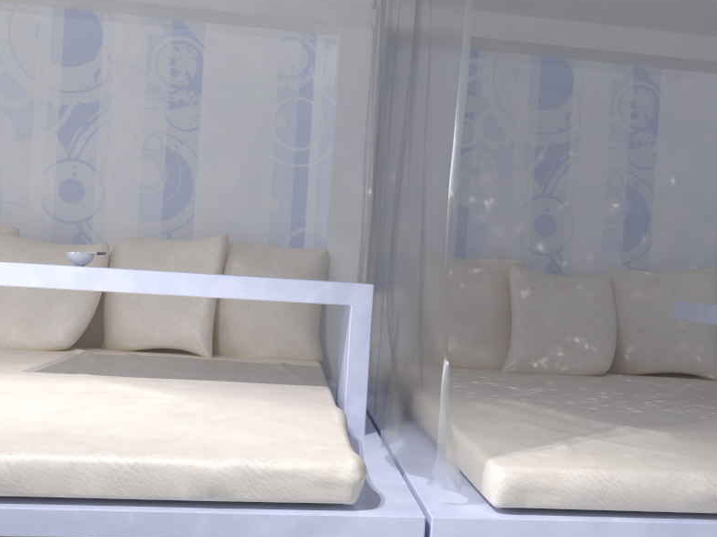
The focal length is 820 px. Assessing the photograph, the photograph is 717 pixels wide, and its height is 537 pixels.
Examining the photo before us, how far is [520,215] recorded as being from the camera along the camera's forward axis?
3.91 meters

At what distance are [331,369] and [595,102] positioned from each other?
5.96ft

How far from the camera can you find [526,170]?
3917mm

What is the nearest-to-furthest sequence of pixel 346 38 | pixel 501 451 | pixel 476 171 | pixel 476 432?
pixel 501 451 < pixel 476 432 < pixel 346 38 < pixel 476 171

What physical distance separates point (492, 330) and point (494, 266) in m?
0.30

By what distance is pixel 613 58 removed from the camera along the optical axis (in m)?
3.87

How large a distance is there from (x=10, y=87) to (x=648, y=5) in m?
2.80

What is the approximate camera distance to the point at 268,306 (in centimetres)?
345

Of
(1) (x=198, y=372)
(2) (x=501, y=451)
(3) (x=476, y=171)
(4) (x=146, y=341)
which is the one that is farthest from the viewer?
(3) (x=476, y=171)

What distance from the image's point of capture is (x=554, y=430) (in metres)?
2.05

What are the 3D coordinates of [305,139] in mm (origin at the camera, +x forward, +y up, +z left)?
(3824, 600, 247)

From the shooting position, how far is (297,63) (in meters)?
3.82

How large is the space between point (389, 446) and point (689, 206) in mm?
2623

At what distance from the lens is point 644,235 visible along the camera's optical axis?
3.97 meters

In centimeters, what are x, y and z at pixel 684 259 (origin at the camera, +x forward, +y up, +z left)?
(399, 4, -162)

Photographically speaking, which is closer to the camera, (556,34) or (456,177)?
(456,177)

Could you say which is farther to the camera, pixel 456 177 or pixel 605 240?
pixel 605 240

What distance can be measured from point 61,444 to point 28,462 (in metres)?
0.09

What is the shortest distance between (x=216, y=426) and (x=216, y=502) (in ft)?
0.93

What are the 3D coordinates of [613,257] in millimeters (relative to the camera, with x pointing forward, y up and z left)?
(3955, 57, -1250)

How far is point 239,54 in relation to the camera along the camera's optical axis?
3.80m

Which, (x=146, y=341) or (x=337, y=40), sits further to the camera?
(x=337, y=40)

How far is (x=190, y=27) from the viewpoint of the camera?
378 cm
